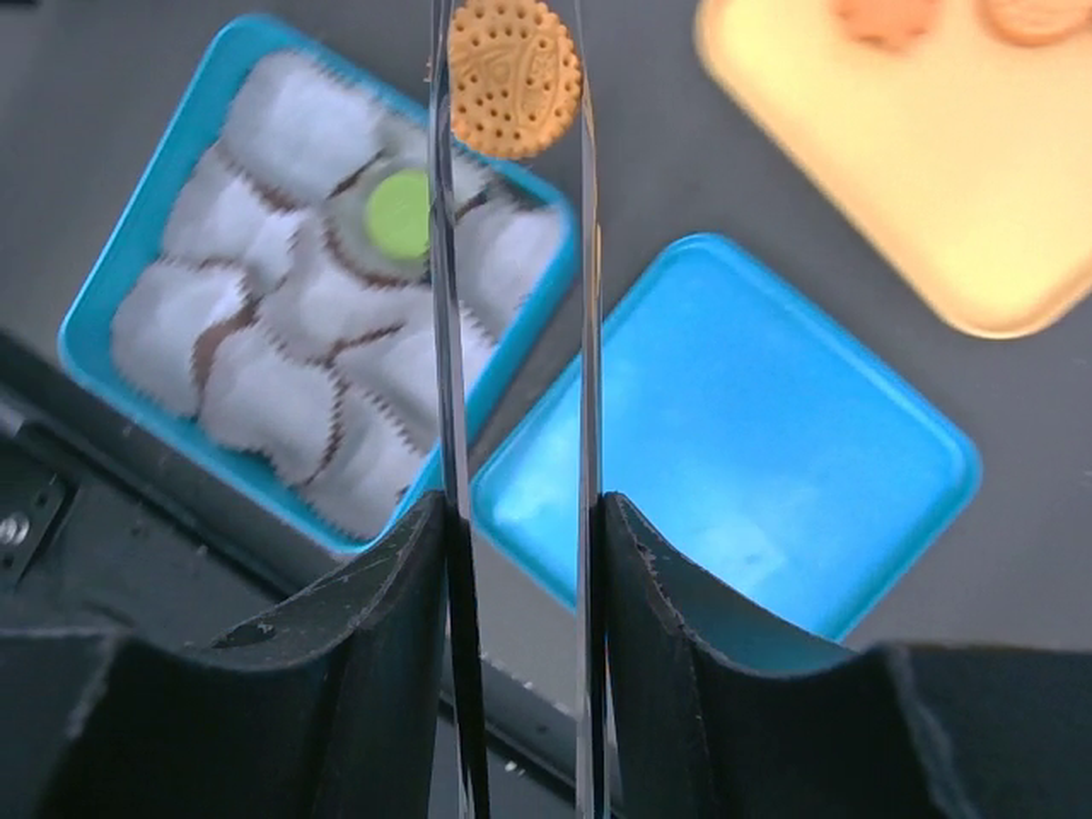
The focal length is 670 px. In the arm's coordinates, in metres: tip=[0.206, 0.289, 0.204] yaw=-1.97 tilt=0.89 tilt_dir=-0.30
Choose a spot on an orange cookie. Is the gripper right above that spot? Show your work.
Orange cookie: pixel (514, 53)
Spot straight below the gripper: (576, 460)
Offset right in the image ≈ -0.003 m
Offset up in the image ≈ 0.100 m
Image right, in the arm's axes = (cos(yaw), sin(yaw)) = (cos(-1.97), sin(-1.97)) = (-0.389, -0.921)
Image up, in the arm's axes = (-sin(yaw), cos(yaw)) = (0.921, -0.389)
Move = offset right × image right + offset up × image up = -0.003 × (-0.389, -0.921) + 0.100 × (0.921, -0.389) = (0.093, -0.036) m
Goal = tip + move = (0.206, 0.289) + (0.093, -0.036) = (0.299, 0.253) m
Length of the move = √(0.093² + (-0.036)²) = 0.100 m
Lined up (within 0.02 m)? 0.100 ≥ 0.02, so no
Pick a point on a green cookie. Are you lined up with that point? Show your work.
Green cookie: pixel (400, 214)
Spot straight below the gripper: (576, 460)
Offset right in the image ≈ -0.083 m
Offset up in the image ≈ 0.118 m
Image right, in the arm's axes = (cos(yaw), sin(yaw)) = (cos(-1.97), sin(-1.97)) = (-0.389, -0.921)
Image up, in the arm's axes = (-sin(yaw), cos(yaw)) = (0.921, -0.389)
Move = offset right × image right + offset up × image up = -0.083 × (-0.389, -0.921) + 0.118 × (0.921, -0.389) = (0.141, 0.031) m
Goal = tip + move = (0.206, 0.289) + (0.141, 0.031) = (0.347, 0.320) m
Length of the move = √(0.141² + 0.031²) = 0.144 m
Lined up (within 0.02 m)? 0.144 ≥ 0.02, so no
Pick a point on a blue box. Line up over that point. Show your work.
Blue box: pixel (137, 224)
Spot straight below the gripper: (576, 460)
Offset right in the image ≈ -0.201 m
Offset up in the image ≈ 0.109 m
Image right, in the arm's axes = (cos(yaw), sin(yaw)) = (cos(-1.97), sin(-1.97)) = (-0.389, -0.921)
Image up, in the arm's axes = (-sin(yaw), cos(yaw)) = (0.921, -0.389)
Move = offset right × image right + offset up × image up = -0.201 × (-0.389, -0.921) + 0.109 × (0.921, -0.389) = (0.179, 0.143) m
Goal = tip + move = (0.206, 0.289) + (0.179, 0.143) = (0.385, 0.432) m
Length of the move = √(0.179² + 0.143²) = 0.229 m
Lined up before the move (within 0.02 m)? 0.229 ≥ 0.02, so no
